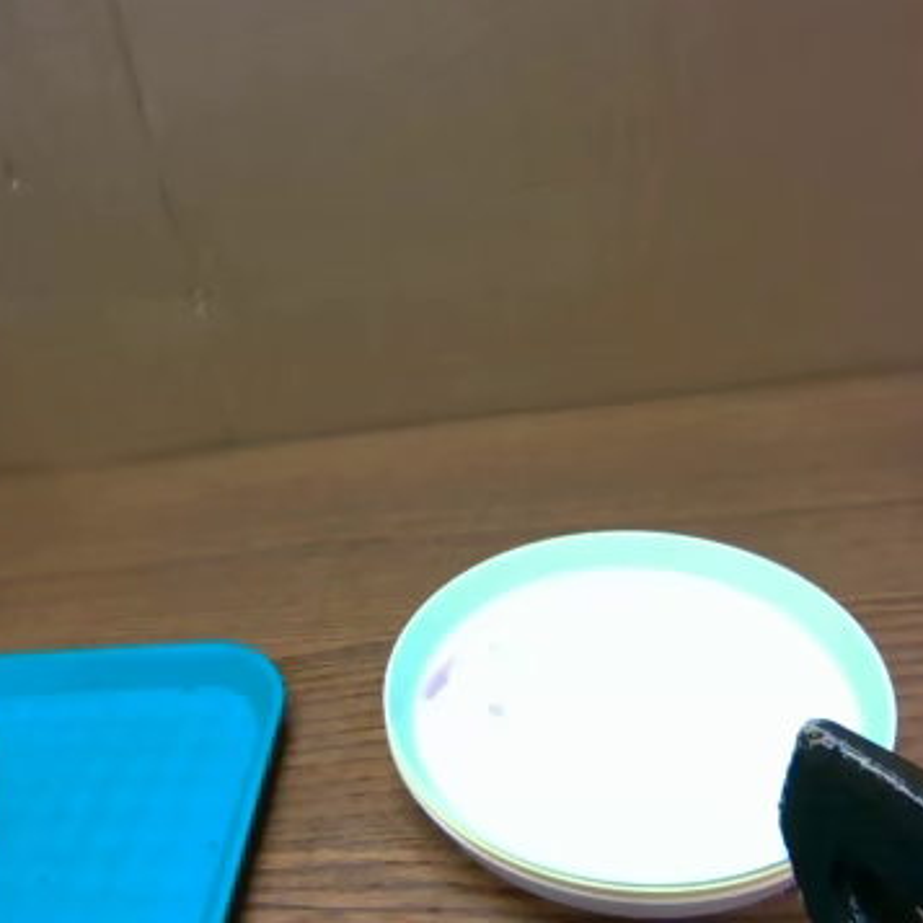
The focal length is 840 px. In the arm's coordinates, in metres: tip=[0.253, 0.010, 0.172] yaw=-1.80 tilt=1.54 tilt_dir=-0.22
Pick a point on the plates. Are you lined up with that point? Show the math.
Plates: pixel (639, 704)
Going straight down, the gripper lands: below the image
Error right in the image ≈ 0.077 m
Error up in the image ≈ 0.186 m
Image right, in the arm's axes = (cos(yaw), sin(yaw)) = (cos(-1.80), sin(-1.80)) = (-0.227, -0.974)
Image up, in the arm's axes = (-sin(yaw), cos(yaw)) = (0.974, -0.227)
Move = error right × image right + error up × image up = 0.077 × (-0.227, -0.974) + 0.186 × (0.974, -0.227) = (0.164, -0.117) m
Target = tip + move = (0.253, 0.010) + (0.164, -0.117) = (0.417, -0.107) m
Length of the move = √(0.164² + (-0.117)²) = 0.201 m
Lined up (within 0.02 m)? 0.201 ≥ 0.02, so no
